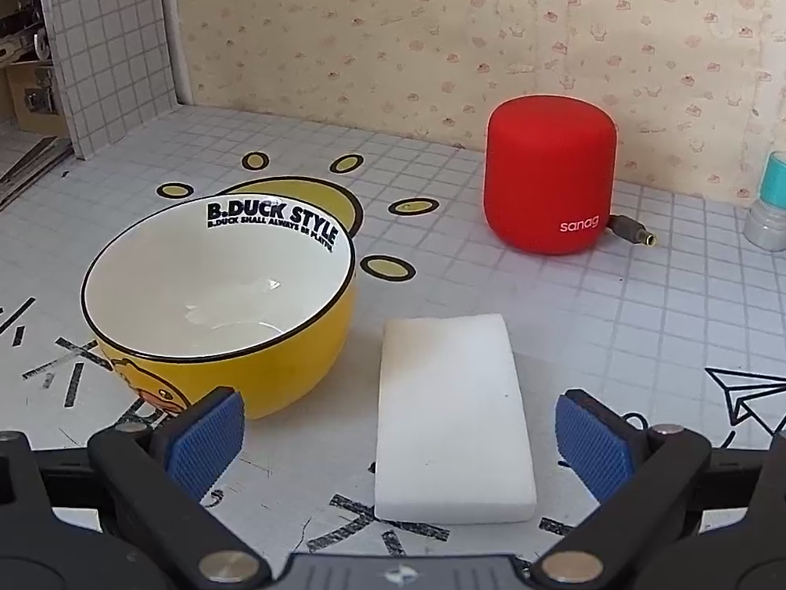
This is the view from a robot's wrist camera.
[request] Of the two sideways gaps around the red cylindrical speaker, is the gap to the left border the smaller one?
[reply] no
[request] Treated as a south-up map, would the white sponge block at pixel (451, 433) lie to the south of the red cylindrical speaker?
[reply] no
[request] If this picture were projected onto a screen, which side would the red cylindrical speaker be on for the audience in front: left or right?
[reply] right
[request] Is the right half of the image free of the part of the yellow bowl at pixel (235, 293)?
[reply] yes
